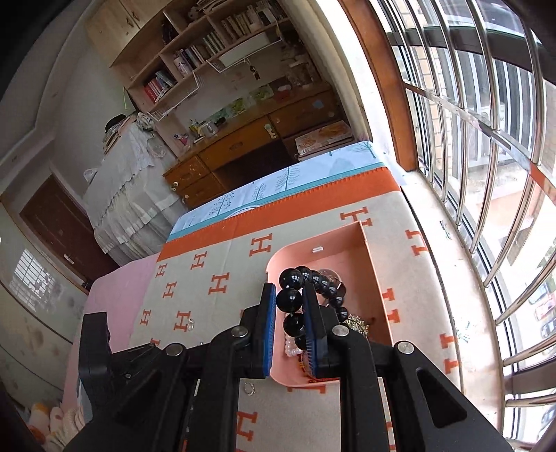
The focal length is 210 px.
Operator: Say the depth of pixel (x=450, y=325).
A) 0.322 m
B) 0.171 m
Robot: B)
Operator: Depth of pixel (x=383, y=276) from the viewer?
A) 0.375 m
B) 0.254 m
C) 0.554 m
D) 0.172 m
Robot: B)
Operator: How far is pixel (x=448, y=248) located from pixel (x=450, y=325)?
A) 1.030 m
B) 0.556 m
Robot: B)
Operator: Pixel (x=383, y=276) from pixel (x=434, y=121), distance?
A) 0.335 m
B) 0.708 m
C) 0.159 m
Robot: B)
Operator: Find the difference in distance from the camera, pixel (x=134, y=85) versus pixel (x=434, y=121).
A) 0.778 m
B) 0.441 m
Robot: B)
Operator: Let me know the depth of pixel (x=218, y=62).
A) 0.972 m
B) 0.394 m
C) 0.619 m
Robot: A)
Operator: At what distance from the camera does pixel (x=317, y=214) appear?
A) 0.379 m
B) 0.791 m
C) 3.458 m
D) 1.654 m
Robot: A)
